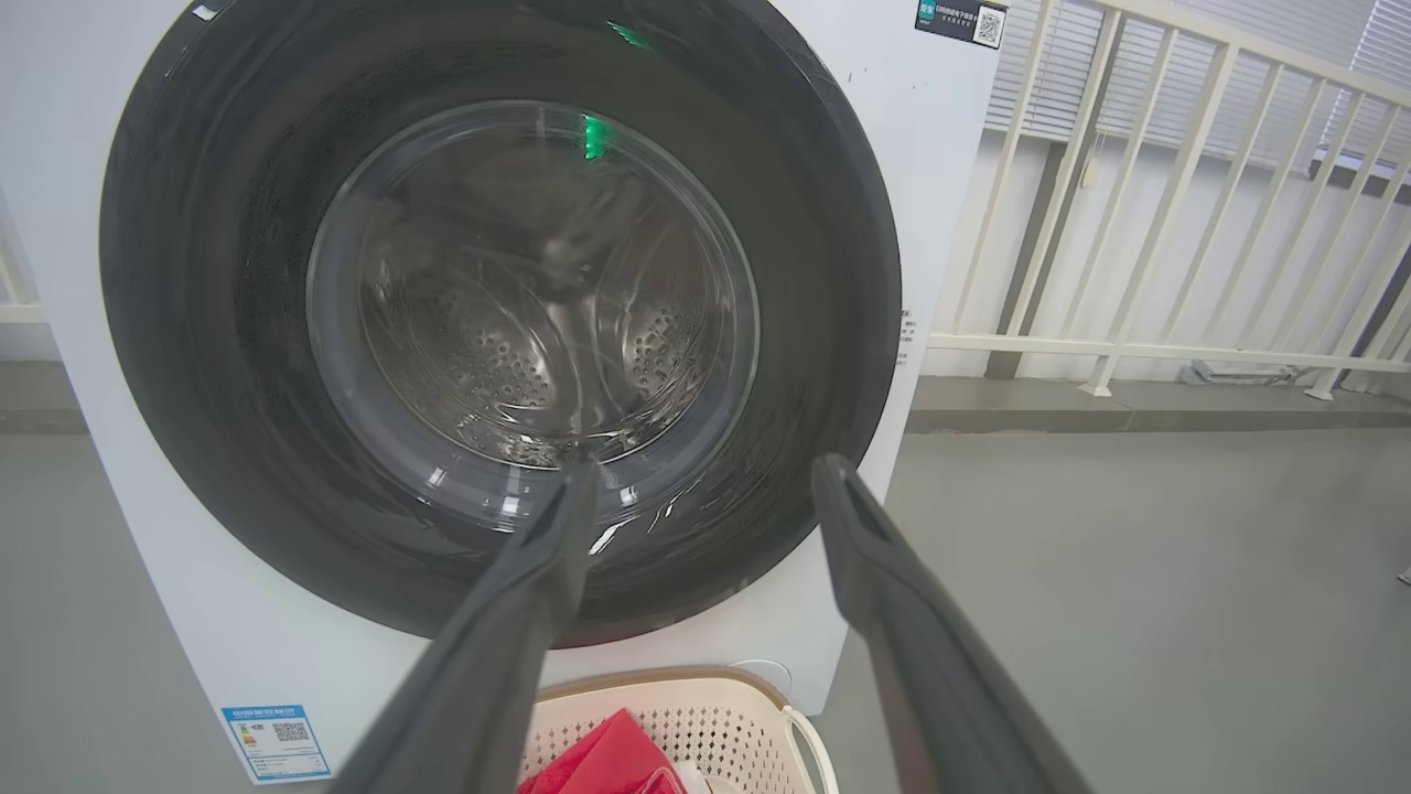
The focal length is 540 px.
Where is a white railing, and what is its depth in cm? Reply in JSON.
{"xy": [1285, 318], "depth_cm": 147.9}
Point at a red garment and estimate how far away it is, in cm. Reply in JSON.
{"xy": [614, 759], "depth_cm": 47.2}
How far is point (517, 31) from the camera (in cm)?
27.6
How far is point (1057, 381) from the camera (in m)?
1.522
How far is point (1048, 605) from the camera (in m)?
0.945
